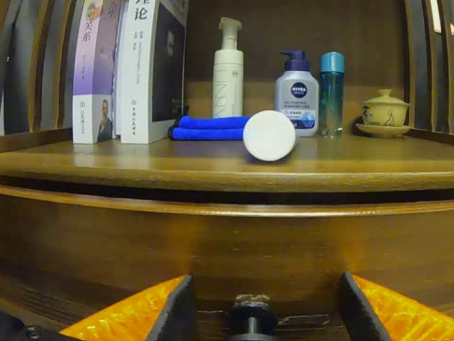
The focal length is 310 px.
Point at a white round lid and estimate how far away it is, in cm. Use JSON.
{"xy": [268, 135], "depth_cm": 21.0}
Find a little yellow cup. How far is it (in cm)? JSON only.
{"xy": [384, 111], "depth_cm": 42.6}
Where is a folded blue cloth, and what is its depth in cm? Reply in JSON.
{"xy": [209, 124], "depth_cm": 35.9}
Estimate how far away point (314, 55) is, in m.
0.504
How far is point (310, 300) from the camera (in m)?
0.147
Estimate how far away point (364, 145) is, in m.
0.345
